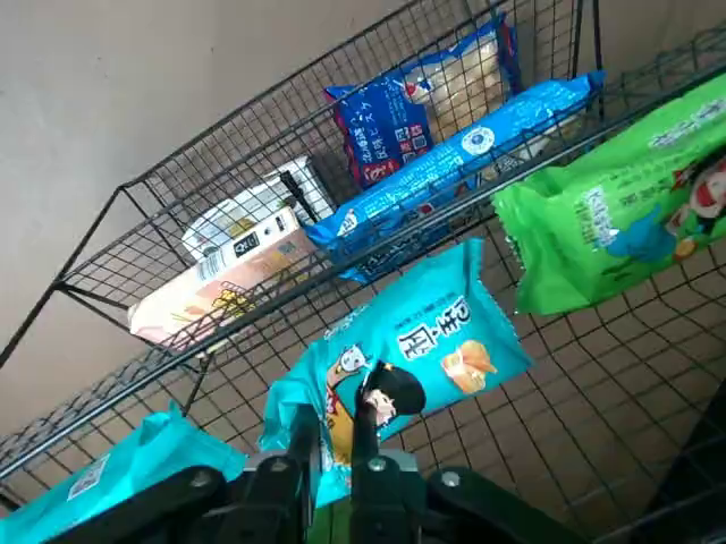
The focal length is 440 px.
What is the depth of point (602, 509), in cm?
72.5
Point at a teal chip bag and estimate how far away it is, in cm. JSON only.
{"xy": [435, 339], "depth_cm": 14.8}
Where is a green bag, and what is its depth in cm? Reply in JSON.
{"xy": [596, 223], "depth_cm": 13.3}
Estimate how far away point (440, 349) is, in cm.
14.8
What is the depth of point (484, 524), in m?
0.088
